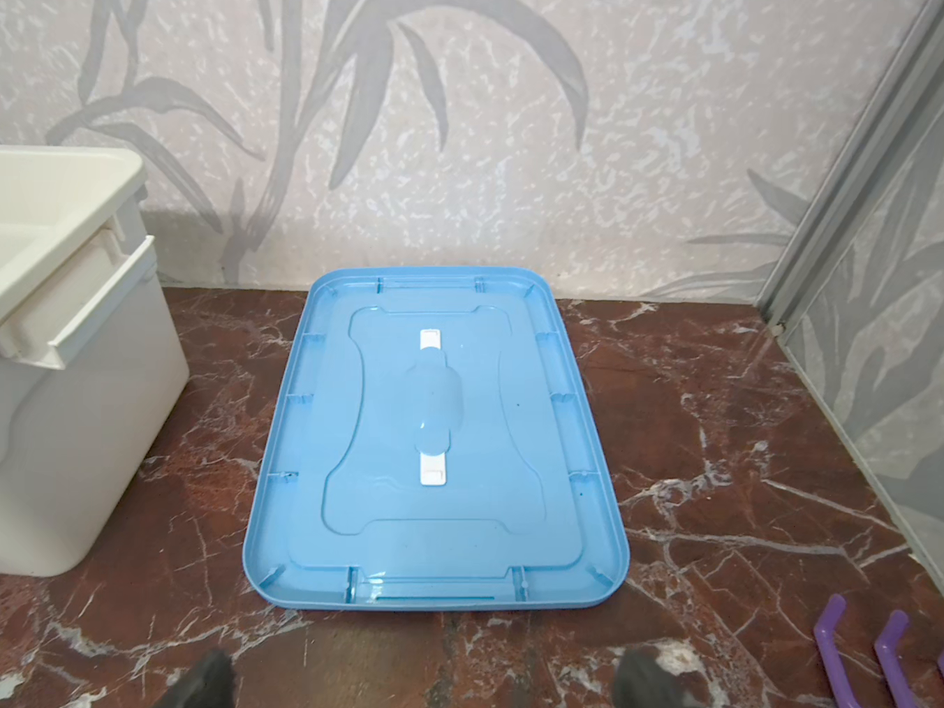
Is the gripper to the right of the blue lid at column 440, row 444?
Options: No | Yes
No
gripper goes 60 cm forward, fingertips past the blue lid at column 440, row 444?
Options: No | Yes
Yes
